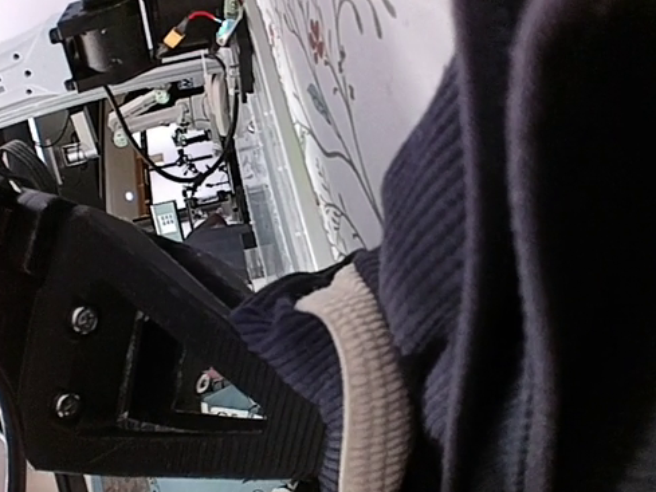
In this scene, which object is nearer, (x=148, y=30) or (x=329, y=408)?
(x=329, y=408)

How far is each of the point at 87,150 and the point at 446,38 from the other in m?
0.935

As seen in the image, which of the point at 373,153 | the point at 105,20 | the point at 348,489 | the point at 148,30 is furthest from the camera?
the point at 148,30

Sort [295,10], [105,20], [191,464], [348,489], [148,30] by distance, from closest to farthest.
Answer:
[348,489]
[191,464]
[295,10]
[105,20]
[148,30]

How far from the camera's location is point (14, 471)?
3.36 inches

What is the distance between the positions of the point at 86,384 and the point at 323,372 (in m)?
0.061

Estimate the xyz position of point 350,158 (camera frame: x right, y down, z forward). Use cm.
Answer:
(0.6, -2.4, 12.6)

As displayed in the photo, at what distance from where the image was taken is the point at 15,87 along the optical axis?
0.315 meters

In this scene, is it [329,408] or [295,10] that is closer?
[329,408]

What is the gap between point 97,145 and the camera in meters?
0.840

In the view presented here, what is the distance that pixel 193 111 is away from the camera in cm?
124.5

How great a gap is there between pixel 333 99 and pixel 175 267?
6.9 cm

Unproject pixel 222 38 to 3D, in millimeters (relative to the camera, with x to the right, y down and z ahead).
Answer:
(-78, -151, 304)

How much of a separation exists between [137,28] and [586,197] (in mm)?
376

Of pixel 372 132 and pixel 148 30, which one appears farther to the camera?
pixel 148 30

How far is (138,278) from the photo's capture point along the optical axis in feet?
0.301

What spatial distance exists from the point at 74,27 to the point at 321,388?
0.354 metres

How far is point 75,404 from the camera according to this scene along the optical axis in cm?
9.5

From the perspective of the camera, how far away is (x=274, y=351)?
8.4cm

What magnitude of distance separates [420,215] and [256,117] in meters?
0.298

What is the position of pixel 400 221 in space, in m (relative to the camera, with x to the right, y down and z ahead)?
(0.011, -0.004, 0.068)

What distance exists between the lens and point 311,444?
0.084 meters

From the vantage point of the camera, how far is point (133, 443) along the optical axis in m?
0.088
